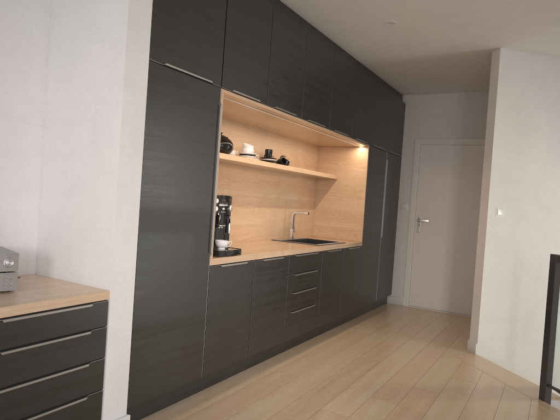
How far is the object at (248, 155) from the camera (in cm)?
398.3
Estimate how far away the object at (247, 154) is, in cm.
398.0
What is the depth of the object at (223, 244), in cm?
323.7
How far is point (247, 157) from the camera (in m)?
3.968
